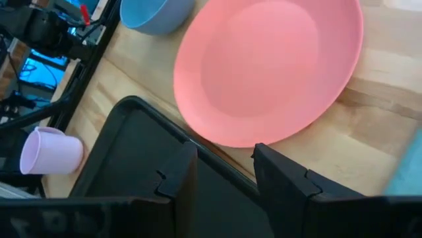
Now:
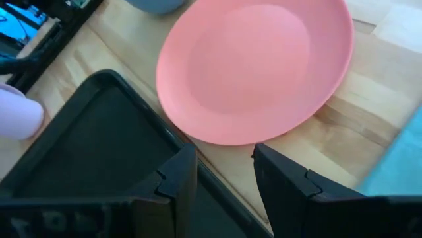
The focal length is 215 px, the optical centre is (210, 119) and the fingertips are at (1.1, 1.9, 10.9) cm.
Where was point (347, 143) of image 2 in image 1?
[377, 122]
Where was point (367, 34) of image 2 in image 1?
[377, 6]
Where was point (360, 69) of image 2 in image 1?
[376, 45]
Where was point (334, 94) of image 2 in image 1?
[353, 77]
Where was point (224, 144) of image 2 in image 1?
[249, 146]
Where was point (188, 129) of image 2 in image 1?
[213, 137]
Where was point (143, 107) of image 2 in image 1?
[169, 125]
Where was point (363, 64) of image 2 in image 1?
[378, 38]
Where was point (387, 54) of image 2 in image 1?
[403, 22]
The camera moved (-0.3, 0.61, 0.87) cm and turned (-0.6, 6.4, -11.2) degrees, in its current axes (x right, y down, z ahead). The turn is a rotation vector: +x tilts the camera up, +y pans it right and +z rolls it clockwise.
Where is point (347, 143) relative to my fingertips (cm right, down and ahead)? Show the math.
Same point in image 1: (377, 122)
Lens distortion: small
Corrected for the turn = (377, 122) rotated by (0.6, -6.4, 11.2) degrees = (338, 147)
Disparity in x = 338 - 347 = -9 px, too small to triangulate
Estimated depth ≈ 21.3 cm
Right of the camera = (x - centre x) · depth / focal length = (347 - 210) · 21.3 / 215 = 13.6 cm
Down from the camera = (y - centre y) · depth / focal length = (143 - 119) · 21.3 / 215 = 2.4 cm
From the fingertips = (right, down, depth) - fingertips = (13.6, 2.4, 21.3) - (1.1, 1.9, 10.9) = (12.5, 0.5, 10.4) cm
Between the fingers? no
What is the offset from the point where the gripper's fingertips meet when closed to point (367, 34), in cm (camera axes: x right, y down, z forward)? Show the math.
Same point in image 1: (377, 6)
Lens distortion: small
Corrected for the turn = (377, 6) rotated by (0.6, -6.4, 11.2) degrees = (359, 42)
Disparity in x = 359 - 367 = -8 px, too small to triangulate
Estimated depth ≈ 23.5 cm
Right of the camera ≈ 17.4 cm
Down from the camera ≈ -9.4 cm
From the fingertips = (right, down, depth) - fingertips = (17.4, -9.4, 23.5) - (1.1, 1.9, 10.9) = (16.3, -11.3, 12.6) cm
Between the fingers? no
